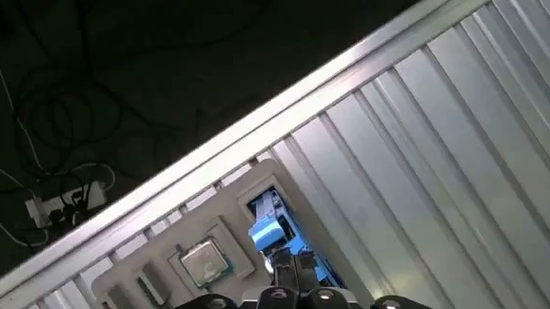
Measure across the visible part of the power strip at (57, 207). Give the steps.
Real size ≈ 23.5 cm
Endpoints: (29, 215), (104, 195)
Size in pixels = sqrt((104 - 29)^2 + (215 - 195)^2) = 78 px
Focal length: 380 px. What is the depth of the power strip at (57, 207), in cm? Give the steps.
Distance from the camera = focal length * real size / size in pixels = 380 * 23.5 / 78 = 114.5 cm
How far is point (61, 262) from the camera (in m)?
0.346
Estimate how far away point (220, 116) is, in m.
1.152
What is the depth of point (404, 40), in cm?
36.1
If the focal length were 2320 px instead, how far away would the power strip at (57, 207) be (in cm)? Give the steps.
Distance from the camera = focal length * real size / size in pixels = 2320 * 23.5 / 78 = 699.0 cm
